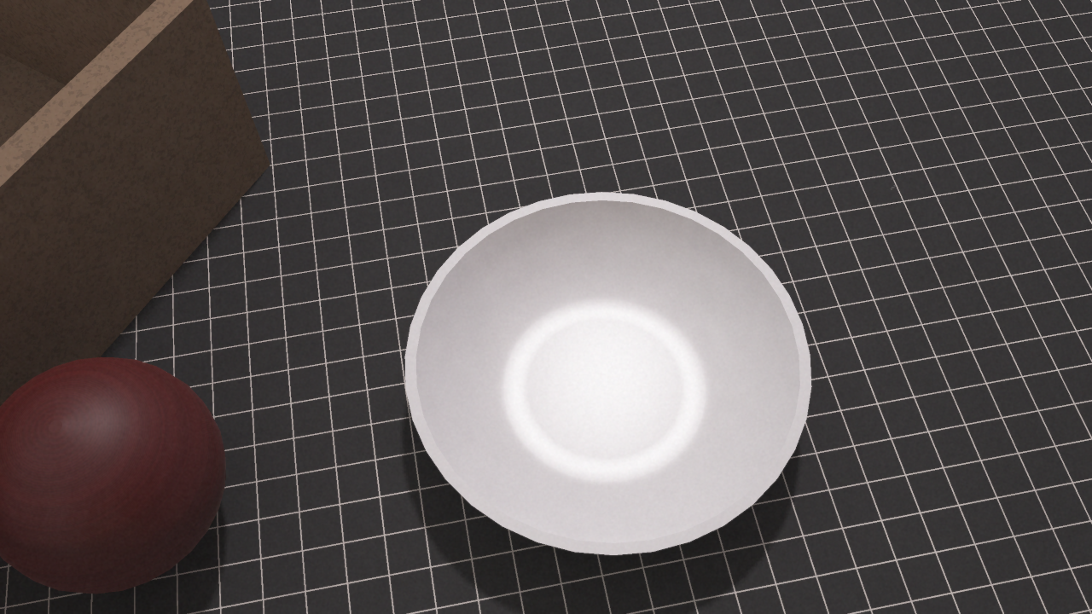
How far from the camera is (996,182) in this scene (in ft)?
1.098

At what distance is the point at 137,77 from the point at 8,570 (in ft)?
0.443

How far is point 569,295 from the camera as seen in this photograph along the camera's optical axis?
1.014 ft

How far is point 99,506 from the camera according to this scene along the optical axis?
0.230 metres

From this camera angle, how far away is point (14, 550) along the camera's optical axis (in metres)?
0.233

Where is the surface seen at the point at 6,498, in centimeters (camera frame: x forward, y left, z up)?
(23.0, 12.0, -4.3)

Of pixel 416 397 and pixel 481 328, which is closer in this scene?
pixel 416 397

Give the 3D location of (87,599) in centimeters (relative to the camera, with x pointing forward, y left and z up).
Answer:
(27.0, 12.0, -7.7)

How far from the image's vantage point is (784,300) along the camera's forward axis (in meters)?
0.287

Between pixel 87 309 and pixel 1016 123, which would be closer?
pixel 87 309

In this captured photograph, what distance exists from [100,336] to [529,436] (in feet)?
0.425

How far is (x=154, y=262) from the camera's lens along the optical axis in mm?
309

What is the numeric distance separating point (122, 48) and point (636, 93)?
6.55 inches

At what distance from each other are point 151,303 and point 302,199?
0.057 meters

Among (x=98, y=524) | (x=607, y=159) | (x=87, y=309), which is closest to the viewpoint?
(x=98, y=524)

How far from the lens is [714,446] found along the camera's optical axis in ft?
0.928

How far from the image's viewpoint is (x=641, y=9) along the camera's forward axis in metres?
0.375
